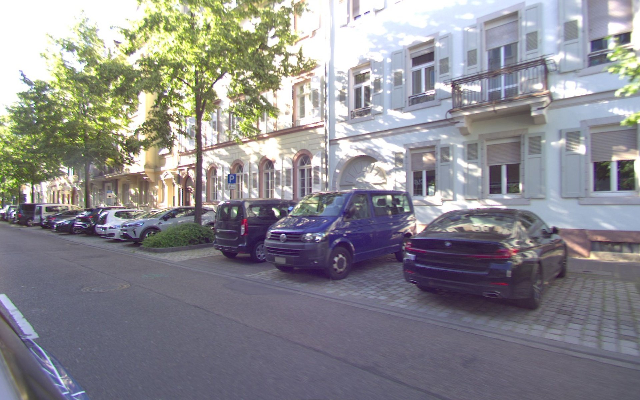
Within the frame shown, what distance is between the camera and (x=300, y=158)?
1647cm

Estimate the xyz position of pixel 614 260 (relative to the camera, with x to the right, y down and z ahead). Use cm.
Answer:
(777, 156, 863)

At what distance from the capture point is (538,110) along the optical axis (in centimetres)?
928

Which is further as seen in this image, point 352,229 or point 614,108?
point 614,108

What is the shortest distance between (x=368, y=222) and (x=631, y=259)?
6978 mm

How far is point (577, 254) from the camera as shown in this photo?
9.49 metres

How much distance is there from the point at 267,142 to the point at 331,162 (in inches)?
183

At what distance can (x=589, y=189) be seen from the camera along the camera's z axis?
9082mm

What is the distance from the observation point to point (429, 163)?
482 inches

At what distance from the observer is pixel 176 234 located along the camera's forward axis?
1250cm

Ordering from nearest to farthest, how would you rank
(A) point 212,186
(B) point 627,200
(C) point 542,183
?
(B) point 627,200 < (C) point 542,183 < (A) point 212,186

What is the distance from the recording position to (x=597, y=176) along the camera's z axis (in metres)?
9.17

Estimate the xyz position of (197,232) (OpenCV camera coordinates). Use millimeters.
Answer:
(-4587, 1276, 13025)

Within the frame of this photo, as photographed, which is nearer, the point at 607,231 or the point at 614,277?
the point at 614,277

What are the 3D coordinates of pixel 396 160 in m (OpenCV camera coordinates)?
(3.15, -1.43, 12.81)

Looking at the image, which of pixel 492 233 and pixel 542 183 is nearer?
pixel 492 233

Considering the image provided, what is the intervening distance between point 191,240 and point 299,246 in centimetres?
761

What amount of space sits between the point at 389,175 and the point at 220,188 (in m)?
11.6

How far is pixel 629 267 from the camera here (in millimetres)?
7848

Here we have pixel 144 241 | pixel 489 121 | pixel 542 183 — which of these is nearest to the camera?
pixel 542 183

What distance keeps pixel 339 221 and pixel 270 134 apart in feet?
37.9

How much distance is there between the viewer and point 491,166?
1097cm

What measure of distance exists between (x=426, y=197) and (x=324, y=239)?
683 centimetres
